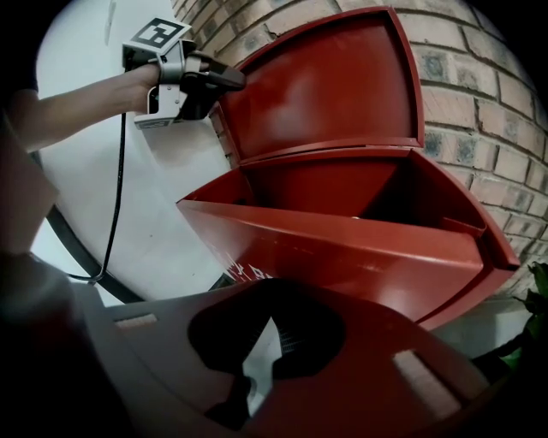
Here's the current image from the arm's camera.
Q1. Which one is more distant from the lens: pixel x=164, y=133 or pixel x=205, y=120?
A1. Pixel x=205, y=120

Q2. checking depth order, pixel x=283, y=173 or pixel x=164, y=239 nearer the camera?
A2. Pixel x=283, y=173

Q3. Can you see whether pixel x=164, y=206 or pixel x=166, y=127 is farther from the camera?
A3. Pixel x=164, y=206

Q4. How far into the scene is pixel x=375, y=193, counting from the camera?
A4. 17.2 centimetres

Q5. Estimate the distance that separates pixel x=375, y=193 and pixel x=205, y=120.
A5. 43.0 centimetres

